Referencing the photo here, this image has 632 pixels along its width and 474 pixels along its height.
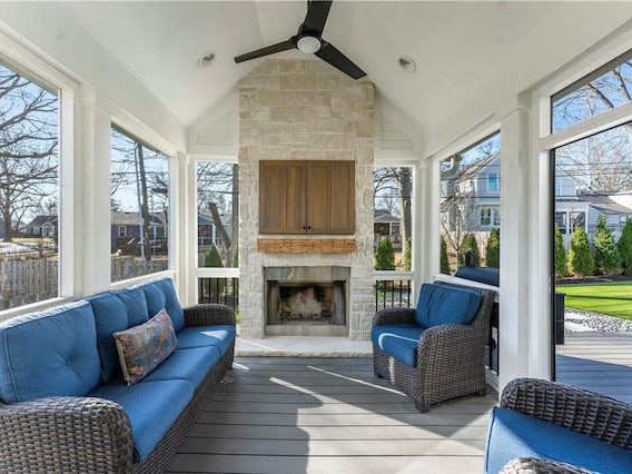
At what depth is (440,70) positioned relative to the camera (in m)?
3.39

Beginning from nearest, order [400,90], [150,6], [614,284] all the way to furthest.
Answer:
[614,284]
[150,6]
[400,90]

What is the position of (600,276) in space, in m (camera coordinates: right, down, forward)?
(1.83, 0.25, 2.28)

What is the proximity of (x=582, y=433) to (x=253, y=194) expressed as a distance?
3.80 m

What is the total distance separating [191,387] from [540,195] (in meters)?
2.75

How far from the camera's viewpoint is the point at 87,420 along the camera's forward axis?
1456mm

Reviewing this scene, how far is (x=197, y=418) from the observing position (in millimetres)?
2582

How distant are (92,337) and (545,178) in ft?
10.6

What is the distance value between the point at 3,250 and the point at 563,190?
3628mm

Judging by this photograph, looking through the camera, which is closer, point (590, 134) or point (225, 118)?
point (590, 134)

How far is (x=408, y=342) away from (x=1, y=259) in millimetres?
2913

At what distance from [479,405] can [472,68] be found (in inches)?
113

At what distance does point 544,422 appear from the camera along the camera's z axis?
1.69 m

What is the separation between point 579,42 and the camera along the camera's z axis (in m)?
2.08

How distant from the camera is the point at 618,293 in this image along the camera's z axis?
7.04ft

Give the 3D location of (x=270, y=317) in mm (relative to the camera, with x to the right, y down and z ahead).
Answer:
(-611, 1093, 4766)

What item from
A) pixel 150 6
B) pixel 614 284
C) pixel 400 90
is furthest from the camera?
pixel 400 90

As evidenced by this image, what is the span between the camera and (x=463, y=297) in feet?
10.3

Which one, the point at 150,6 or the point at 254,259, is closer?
the point at 150,6

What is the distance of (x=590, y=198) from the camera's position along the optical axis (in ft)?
7.59

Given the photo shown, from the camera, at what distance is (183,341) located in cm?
294

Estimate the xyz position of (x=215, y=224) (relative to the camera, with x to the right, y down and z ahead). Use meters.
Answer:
(-1.39, -0.18, 4.86)

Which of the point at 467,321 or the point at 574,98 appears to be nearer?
the point at 574,98
